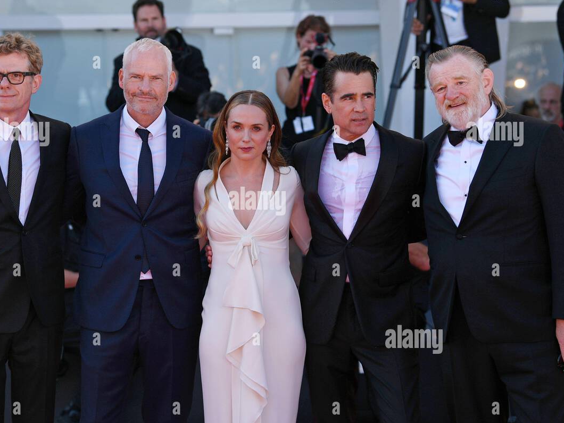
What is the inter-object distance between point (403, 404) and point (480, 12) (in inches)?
123

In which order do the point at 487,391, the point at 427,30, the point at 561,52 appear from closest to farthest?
the point at 487,391 < the point at 427,30 < the point at 561,52

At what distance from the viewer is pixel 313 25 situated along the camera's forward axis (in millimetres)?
4733

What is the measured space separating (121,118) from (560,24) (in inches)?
128

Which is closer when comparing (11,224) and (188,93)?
(11,224)

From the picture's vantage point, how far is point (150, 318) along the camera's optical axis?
2950mm

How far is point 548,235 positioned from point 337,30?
376 centimetres

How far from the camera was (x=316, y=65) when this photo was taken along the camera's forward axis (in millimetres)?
4493

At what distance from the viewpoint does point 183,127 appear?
314cm

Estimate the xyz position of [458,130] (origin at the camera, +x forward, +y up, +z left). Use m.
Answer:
(2.93, 0.32, -0.69)

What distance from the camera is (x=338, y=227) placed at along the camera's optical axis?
2.95 m

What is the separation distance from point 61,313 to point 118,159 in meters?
0.69

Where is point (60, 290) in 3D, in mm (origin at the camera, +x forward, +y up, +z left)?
(3060, -329, 924)

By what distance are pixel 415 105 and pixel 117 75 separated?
1.95m

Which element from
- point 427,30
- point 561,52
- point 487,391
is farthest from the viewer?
point 561,52

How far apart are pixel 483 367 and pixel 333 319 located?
604mm

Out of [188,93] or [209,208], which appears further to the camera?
[188,93]

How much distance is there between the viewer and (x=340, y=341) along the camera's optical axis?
2.99m

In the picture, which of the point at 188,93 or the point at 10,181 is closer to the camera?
the point at 10,181

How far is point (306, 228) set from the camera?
320cm

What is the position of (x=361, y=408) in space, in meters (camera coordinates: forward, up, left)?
(3.85, -1.03, -0.41)

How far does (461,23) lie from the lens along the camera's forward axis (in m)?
5.10

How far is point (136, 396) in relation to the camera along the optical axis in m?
3.92
